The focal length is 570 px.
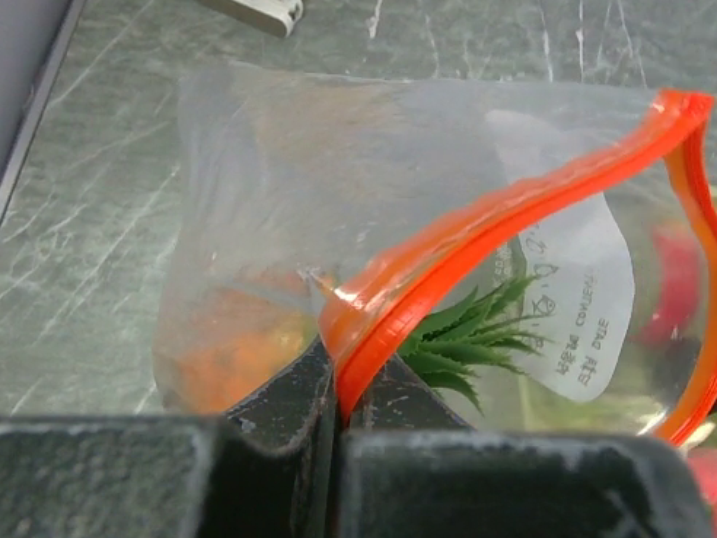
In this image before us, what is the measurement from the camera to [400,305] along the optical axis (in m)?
0.074

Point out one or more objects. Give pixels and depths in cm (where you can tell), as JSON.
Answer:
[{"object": "green sprig", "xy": [480, 336], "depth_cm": 15.3}, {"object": "orange fruit", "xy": [232, 362]}]

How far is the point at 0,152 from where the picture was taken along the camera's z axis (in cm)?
52.2

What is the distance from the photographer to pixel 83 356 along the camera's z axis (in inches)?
17.89

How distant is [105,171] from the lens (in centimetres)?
50.0

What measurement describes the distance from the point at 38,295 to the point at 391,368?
44.4 centimetres

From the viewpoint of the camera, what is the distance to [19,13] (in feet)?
1.674

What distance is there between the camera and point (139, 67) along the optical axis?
53.4cm

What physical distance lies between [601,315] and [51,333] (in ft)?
1.430

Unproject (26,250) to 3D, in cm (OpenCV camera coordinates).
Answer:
(-27.0, -1.6, 47.4)

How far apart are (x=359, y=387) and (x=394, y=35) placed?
546 mm

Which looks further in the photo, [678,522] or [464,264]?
[464,264]

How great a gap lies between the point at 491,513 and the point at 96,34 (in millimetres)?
615

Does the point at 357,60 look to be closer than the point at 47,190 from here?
No

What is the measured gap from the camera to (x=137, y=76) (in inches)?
20.91

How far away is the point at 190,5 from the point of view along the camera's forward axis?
56.0 cm

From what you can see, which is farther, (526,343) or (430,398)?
(526,343)

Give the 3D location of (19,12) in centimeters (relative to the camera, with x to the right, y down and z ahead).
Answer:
(-30.2, -22.9, 51.0)
